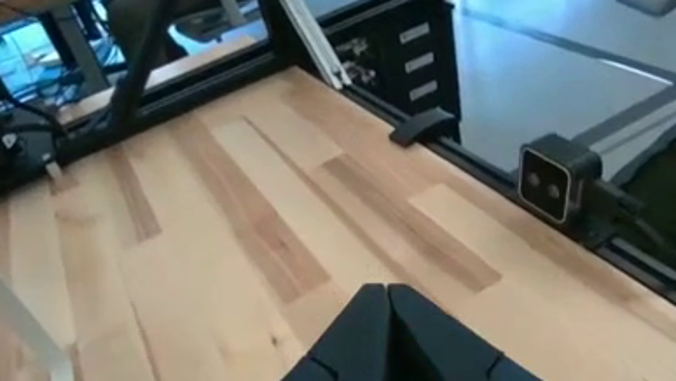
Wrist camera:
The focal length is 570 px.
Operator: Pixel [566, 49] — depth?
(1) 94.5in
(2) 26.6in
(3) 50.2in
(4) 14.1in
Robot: (1)
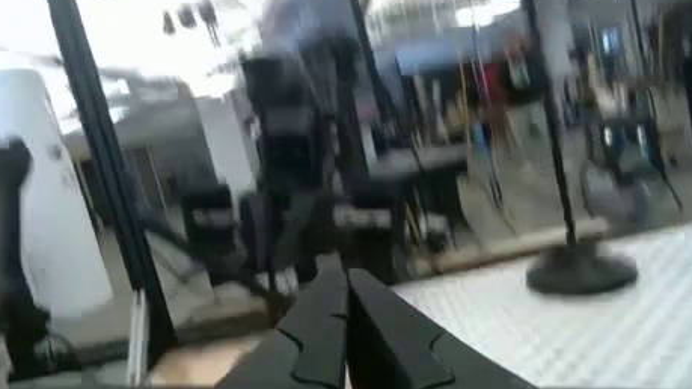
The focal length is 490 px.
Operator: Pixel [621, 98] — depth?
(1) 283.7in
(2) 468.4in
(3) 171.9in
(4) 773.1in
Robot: (3)
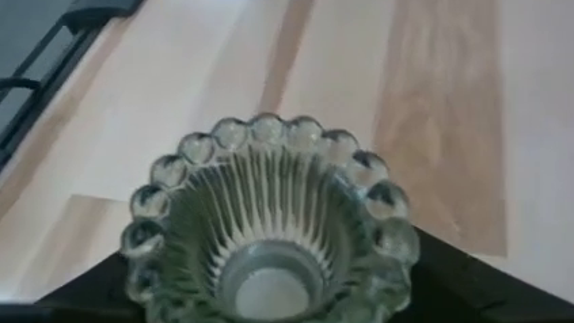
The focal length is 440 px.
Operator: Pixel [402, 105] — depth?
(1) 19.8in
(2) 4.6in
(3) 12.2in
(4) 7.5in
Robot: (4)
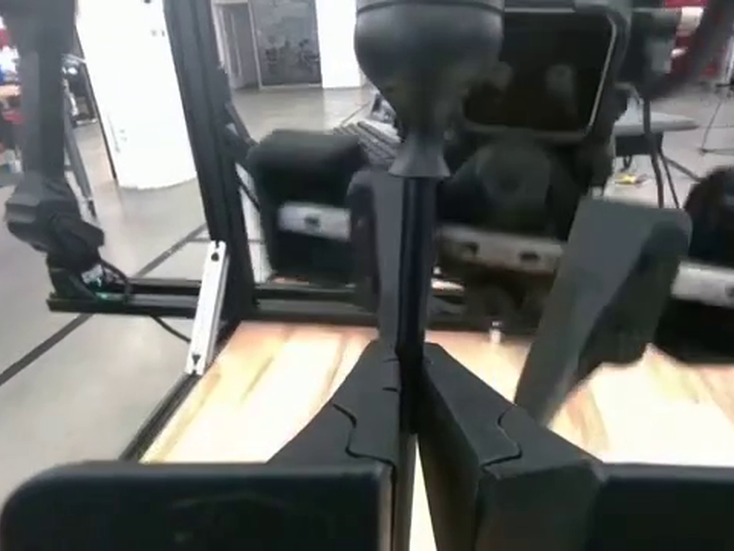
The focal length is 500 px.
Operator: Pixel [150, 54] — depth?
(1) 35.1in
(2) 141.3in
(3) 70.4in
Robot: (2)
